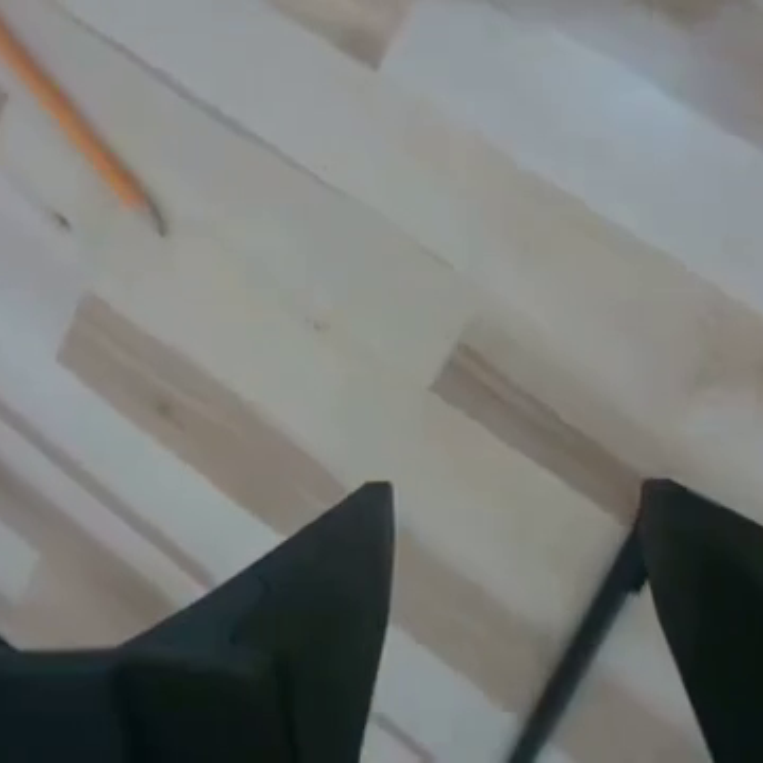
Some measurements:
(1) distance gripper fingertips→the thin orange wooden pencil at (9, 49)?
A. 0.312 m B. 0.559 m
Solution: A.
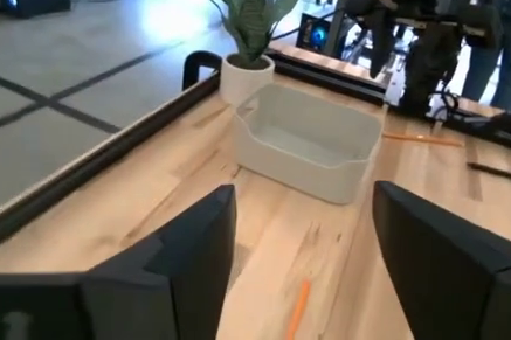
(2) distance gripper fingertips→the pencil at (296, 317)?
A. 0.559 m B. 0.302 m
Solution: B.
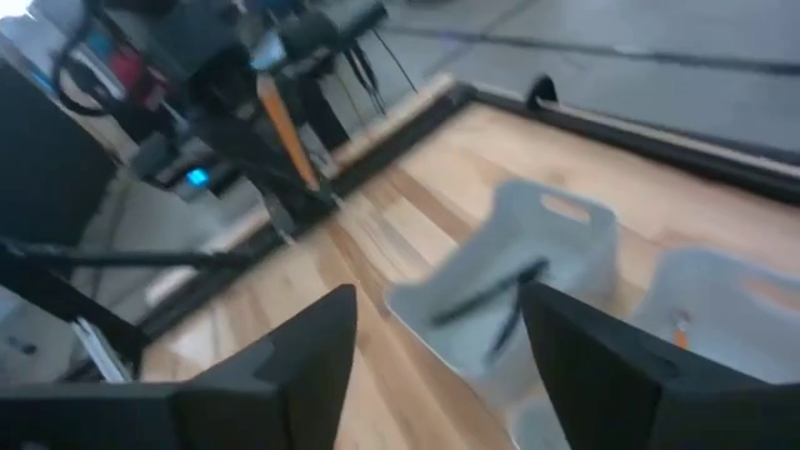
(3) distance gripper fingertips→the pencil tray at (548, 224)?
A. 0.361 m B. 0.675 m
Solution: A.
